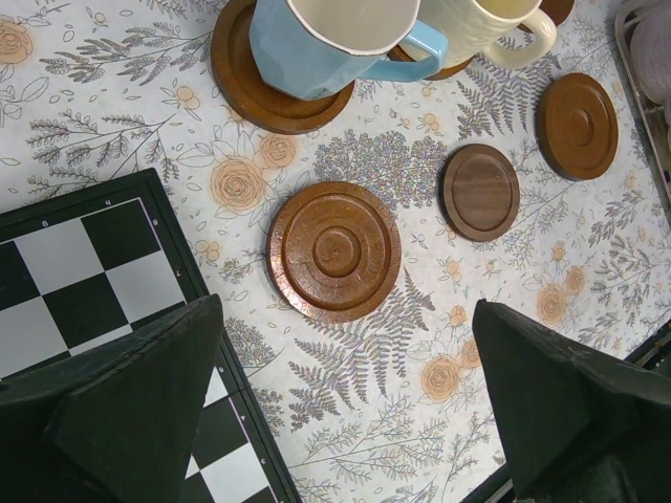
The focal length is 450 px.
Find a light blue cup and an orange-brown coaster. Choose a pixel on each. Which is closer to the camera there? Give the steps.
Light blue cup: at (321, 41), depth ≈ 22.9 cm
Orange-brown coaster: at (577, 123), depth ≈ 46.3 cm
Compare the depths: 22.9 < 46.3
Closer: light blue cup
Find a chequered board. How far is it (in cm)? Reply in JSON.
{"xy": [34, 290], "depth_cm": 26.0}
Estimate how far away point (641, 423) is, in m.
0.068
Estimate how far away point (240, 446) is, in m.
0.308
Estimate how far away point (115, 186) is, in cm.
27.8
